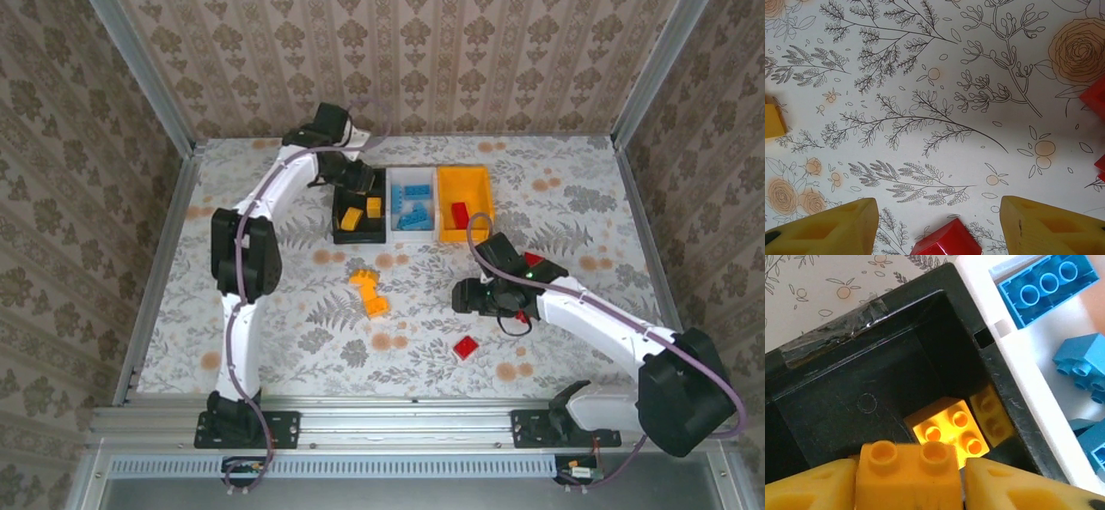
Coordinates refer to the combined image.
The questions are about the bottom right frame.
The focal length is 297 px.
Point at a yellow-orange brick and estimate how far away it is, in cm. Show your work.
Pixel: (905, 494)
Edge pixels: (854, 493), (961, 493)
Span in the image = 961 - 854 = 107 px
Real span ≈ 2.6 cm
Depth = focal length * real span / span in the image = 297 * 2.6 / 107 = 7.2 cm
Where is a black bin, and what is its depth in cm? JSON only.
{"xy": [811, 351], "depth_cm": 11.2}
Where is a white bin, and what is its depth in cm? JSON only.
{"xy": [986, 267], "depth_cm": 12.3}
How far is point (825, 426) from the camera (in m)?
0.184
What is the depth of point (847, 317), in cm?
11.4
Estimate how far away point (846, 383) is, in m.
0.187
